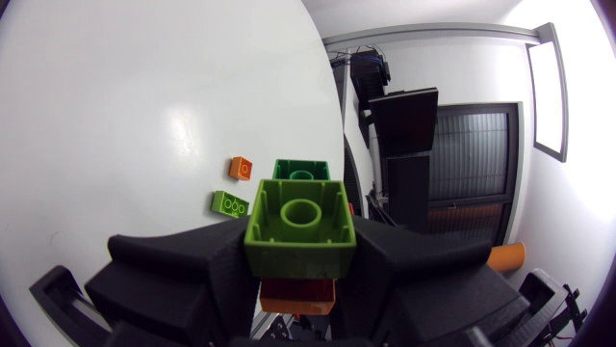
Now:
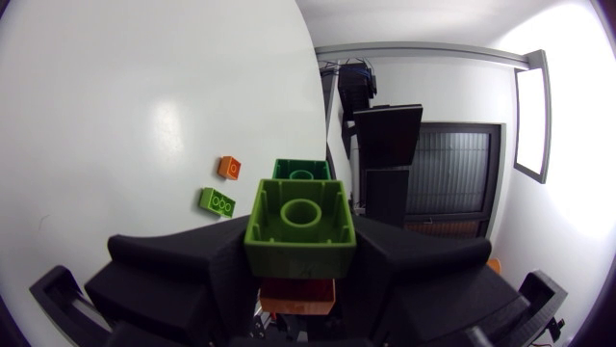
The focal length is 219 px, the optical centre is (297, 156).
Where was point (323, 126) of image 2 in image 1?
[339, 118]
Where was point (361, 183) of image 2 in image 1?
[382, 172]
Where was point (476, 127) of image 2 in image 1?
[493, 107]
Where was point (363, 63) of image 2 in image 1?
[373, 50]
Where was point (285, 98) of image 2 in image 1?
[295, 92]
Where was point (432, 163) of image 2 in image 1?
[452, 146]
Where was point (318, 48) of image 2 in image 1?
[326, 39]
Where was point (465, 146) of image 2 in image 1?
[484, 128]
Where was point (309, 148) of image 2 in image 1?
[325, 141]
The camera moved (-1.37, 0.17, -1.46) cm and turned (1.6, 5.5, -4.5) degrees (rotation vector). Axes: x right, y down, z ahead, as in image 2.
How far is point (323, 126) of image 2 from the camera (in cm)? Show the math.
Same point in image 1: (339, 118)
Lens distortion: small
Without the rotation = (339, 118) rotated by (-1.6, -5.5, 4.5) degrees = (320, 127)
Disparity in x = 320 − 323 = -3 px, too small to triangulate
Depth by eye ≈ 100.1 cm
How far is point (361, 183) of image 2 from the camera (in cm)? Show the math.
Same point in image 1: (382, 172)
Lens distortion: small
Without the rotation = (382, 172) rotated by (-1.6, -5.5, 4.5) degrees = (357, 183)
Disparity in x = 357 − 361 = -4 px, too small to triangulate
Depth by eye ≈ 211.7 cm
